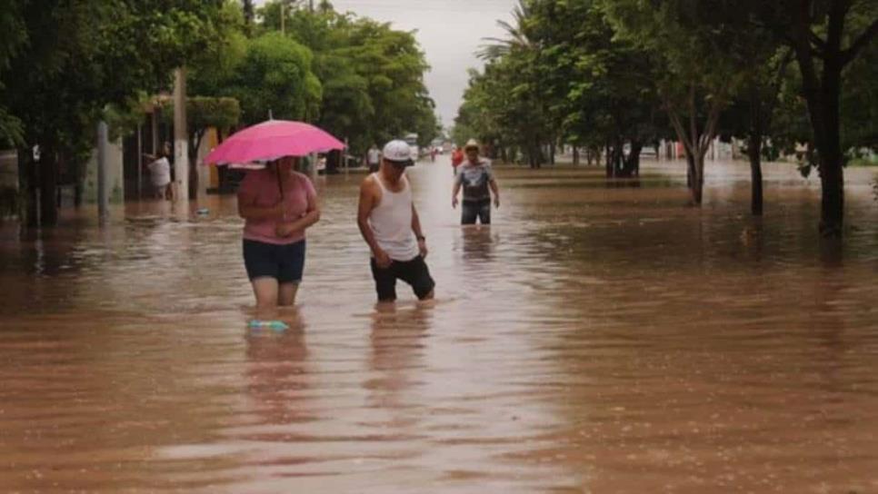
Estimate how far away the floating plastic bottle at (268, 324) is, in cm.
1248.4
